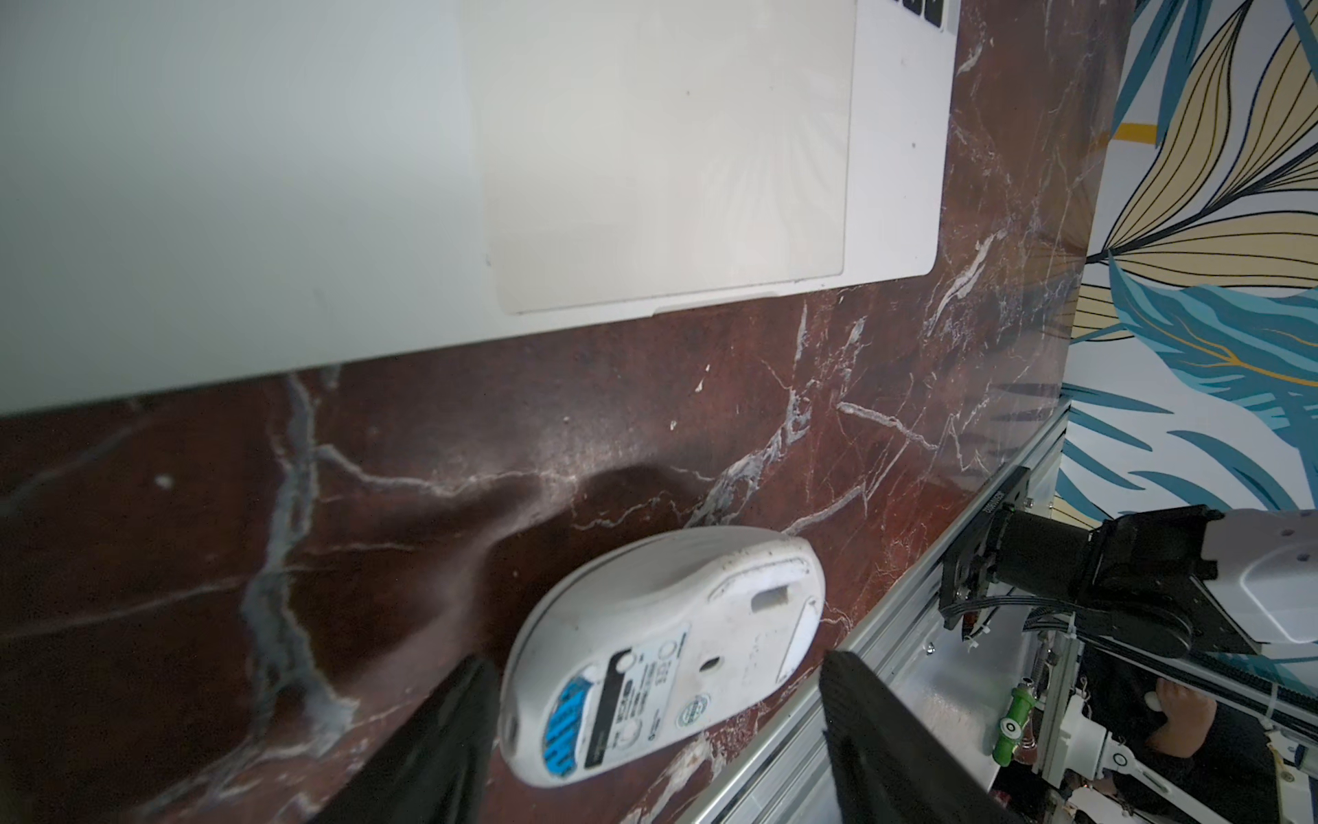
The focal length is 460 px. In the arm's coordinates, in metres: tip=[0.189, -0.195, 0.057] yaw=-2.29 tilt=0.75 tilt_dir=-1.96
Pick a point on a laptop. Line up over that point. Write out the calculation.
Laptop: pixel (299, 184)
Spot straight below the gripper: (611, 629)
Error right in the picture ≈ -0.043 m
Error up in the picture ≈ 0.087 m
Picture right, in the arm's axes = (cos(yaw), sin(yaw)) = (cos(-2.29), sin(-2.29)) = (-0.659, -0.752)
Picture up, in the arm's axes = (-sin(yaw), cos(yaw)) = (0.752, -0.659)
Move = error right · picture right + error up · picture up = -0.043 · (-0.659, -0.752) + 0.087 · (0.752, -0.659) = (0.094, -0.025) m
Goal = tip + move = (0.189, -0.195) + (0.094, -0.025) = (0.283, -0.220) m
Distance to move = √(0.094² + (-0.025)²) = 0.097 m
Lined up before the move (within 0.02 m)? 0.097 ≥ 0.02, so no
